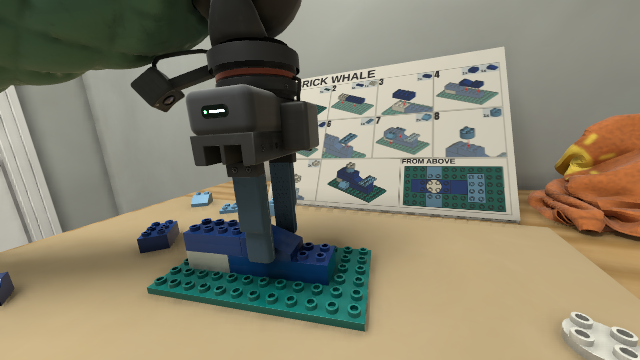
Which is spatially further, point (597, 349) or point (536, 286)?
point (536, 286)

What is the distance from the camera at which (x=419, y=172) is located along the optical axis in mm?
379

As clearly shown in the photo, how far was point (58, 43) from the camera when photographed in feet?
0.493

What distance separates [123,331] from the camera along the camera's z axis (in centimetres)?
16.4

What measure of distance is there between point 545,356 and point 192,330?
22.2 centimetres

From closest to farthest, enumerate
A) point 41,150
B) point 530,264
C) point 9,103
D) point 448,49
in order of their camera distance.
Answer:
point 530,264, point 448,49, point 9,103, point 41,150

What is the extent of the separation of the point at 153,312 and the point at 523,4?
693 millimetres

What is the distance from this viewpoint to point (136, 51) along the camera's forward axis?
16.4 cm

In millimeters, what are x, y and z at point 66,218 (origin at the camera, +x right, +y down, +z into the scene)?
(-1032, 157, 920)

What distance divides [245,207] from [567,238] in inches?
14.52

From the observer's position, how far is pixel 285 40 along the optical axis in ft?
1.927

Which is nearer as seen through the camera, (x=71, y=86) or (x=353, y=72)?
(x=353, y=72)

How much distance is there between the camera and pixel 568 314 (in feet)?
0.510

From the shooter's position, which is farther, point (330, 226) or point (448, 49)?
point (448, 49)

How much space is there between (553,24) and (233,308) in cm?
64.9

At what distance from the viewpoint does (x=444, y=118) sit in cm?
39.0

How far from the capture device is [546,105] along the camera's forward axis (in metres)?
0.426

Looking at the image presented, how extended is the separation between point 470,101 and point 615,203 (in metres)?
0.223

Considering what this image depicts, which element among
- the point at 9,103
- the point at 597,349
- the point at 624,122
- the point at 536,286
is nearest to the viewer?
the point at 597,349

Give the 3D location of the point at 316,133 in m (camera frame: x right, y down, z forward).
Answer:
(-0.003, -0.039, 0.187)

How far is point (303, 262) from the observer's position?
191 mm

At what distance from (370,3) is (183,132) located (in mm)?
703

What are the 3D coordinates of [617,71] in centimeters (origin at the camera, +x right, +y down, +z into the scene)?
(50.4, -18.4, 38.3)
